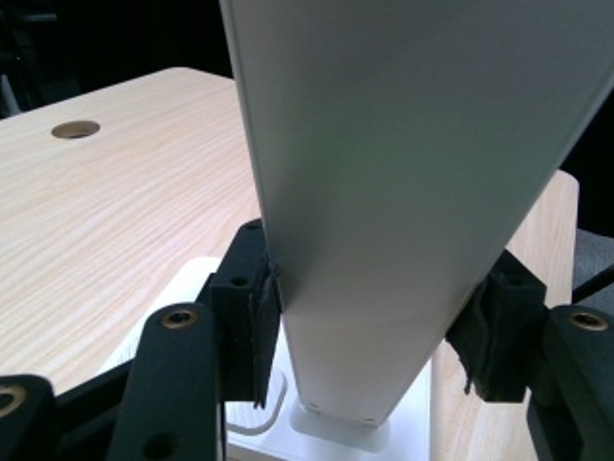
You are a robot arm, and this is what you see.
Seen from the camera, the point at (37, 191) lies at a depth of 37.7 centimeters.
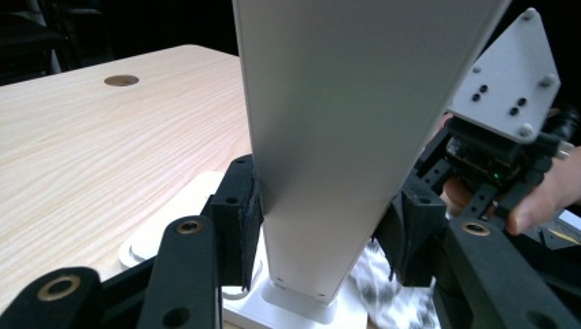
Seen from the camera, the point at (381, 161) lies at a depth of 6.9 centimeters.
